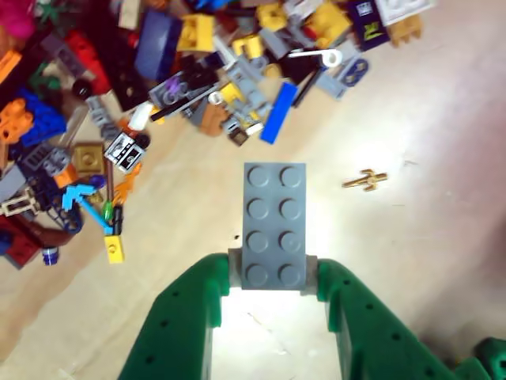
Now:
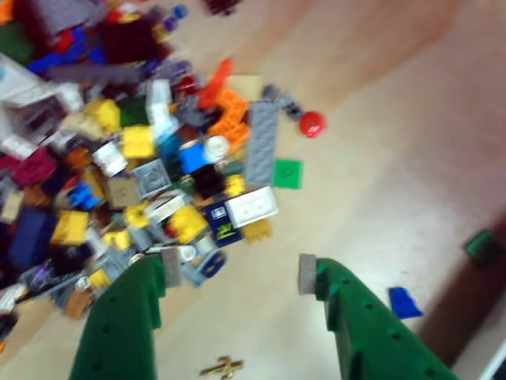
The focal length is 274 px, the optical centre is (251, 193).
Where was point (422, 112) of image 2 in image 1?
out of view
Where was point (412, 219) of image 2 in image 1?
out of view
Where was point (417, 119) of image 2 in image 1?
out of view
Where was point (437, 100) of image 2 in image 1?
out of view
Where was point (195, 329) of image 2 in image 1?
[332, 150]
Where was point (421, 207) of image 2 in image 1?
out of view
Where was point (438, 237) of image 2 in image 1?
out of view
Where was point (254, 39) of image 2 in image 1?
out of view
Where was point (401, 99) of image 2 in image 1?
out of view
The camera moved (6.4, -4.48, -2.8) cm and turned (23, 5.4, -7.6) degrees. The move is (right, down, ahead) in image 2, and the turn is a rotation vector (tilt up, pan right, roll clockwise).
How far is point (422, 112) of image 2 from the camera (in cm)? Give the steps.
In image 1: out of view, so can't triangulate
Estimated depth ≈ 18.0 cm
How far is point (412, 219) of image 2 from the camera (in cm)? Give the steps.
In image 1: out of view, so can't triangulate
Estimated depth ≈ 17.1 cm
